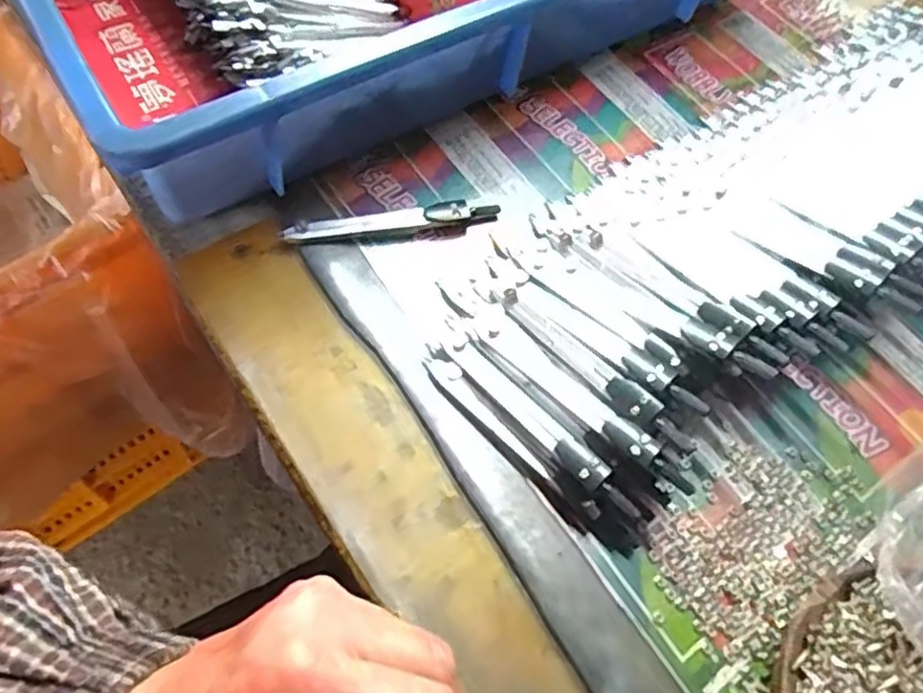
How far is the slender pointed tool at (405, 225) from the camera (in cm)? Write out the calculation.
Edge pixels: (282, 239), (501, 206)
Physical span across the view ~ 11.4 cm
Span in pixels = sqrt((501 - 282)**2 + (239 - 206)**2) = 221 px
Focal length ~ 690 px
Distance = focal length * physical span / span in pixels = 690 * 11.4 / 221 = 35.6 cm
